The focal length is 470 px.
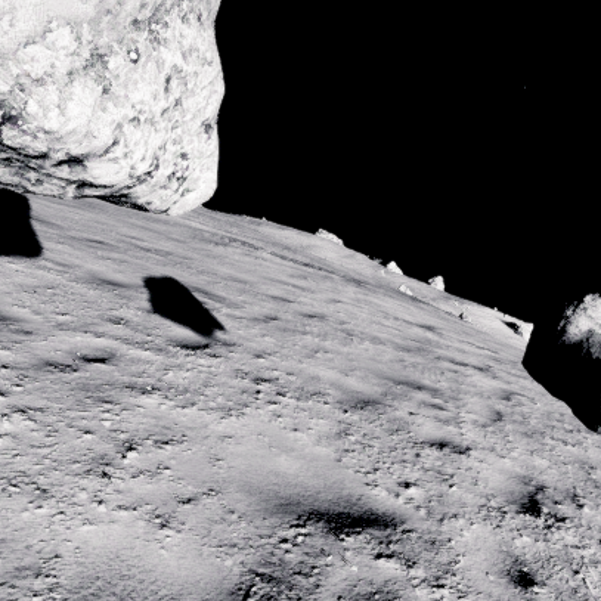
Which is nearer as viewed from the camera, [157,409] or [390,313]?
[157,409]

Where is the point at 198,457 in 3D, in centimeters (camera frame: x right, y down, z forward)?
(-76, 120, 363)

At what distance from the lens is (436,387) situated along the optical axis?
302 inches

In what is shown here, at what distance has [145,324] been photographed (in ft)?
19.9

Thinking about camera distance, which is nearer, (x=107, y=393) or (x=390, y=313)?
(x=107, y=393)

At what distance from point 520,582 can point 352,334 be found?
248 inches

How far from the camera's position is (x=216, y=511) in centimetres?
309

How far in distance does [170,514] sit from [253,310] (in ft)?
19.0

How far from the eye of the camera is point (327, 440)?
458 cm

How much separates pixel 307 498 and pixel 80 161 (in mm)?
2987

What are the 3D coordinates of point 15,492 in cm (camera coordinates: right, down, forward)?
(-159, 108, 273)

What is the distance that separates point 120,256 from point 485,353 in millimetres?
9563

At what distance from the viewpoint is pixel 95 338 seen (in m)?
5.12

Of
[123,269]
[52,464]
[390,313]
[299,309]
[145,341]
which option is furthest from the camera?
[390,313]

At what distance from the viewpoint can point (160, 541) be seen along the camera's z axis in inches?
107

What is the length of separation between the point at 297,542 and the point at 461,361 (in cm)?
847

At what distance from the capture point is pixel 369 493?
3.89 m

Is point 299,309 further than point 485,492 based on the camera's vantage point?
Yes

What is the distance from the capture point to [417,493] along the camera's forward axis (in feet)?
13.6

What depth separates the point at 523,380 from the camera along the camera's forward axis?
10904mm

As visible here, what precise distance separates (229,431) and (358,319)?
7.40 meters

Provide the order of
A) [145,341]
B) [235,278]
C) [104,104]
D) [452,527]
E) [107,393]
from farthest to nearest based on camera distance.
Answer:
1. [235,278]
2. [145,341]
3. [107,393]
4. [452,527]
5. [104,104]

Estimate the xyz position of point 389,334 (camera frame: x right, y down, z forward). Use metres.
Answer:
(2.08, 0.81, 10.84)
